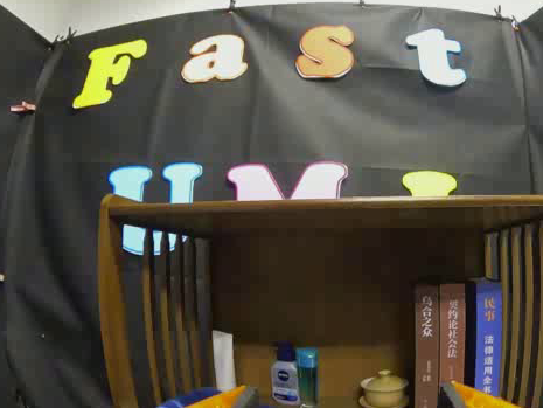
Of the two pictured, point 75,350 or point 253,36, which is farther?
point 253,36

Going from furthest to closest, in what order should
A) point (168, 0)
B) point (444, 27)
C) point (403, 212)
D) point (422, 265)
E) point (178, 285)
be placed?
point (168, 0) > point (444, 27) > point (422, 265) > point (178, 285) > point (403, 212)

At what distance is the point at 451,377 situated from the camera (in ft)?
1.53

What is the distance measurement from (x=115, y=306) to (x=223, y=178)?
80.1 cm

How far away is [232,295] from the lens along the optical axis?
74.3 centimetres

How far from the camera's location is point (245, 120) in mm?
1225

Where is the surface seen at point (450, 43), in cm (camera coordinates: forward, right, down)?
(121.9, 63.5, -72.0)

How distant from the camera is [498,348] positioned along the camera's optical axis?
0.44 meters

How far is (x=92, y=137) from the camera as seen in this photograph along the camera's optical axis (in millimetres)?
1253

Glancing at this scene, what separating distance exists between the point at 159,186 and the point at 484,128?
107.7 centimetres

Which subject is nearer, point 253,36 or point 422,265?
point 422,265

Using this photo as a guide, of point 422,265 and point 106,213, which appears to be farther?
point 422,265

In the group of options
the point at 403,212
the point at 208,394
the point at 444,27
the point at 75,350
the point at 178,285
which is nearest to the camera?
the point at 403,212

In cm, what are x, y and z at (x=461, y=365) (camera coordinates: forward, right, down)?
(46.5, 27.2, 27.4)

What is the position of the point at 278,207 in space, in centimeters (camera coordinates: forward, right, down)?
(39.0, 0.7, 0.4)

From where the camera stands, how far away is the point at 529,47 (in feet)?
3.77

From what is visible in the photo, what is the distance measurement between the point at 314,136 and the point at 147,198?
0.57 metres

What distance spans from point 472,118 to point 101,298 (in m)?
1.21

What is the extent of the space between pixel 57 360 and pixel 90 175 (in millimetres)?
739

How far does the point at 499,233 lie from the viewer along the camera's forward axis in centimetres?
58.5

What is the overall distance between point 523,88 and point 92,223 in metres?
1.61

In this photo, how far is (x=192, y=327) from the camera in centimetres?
62.7

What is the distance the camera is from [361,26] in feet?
4.25
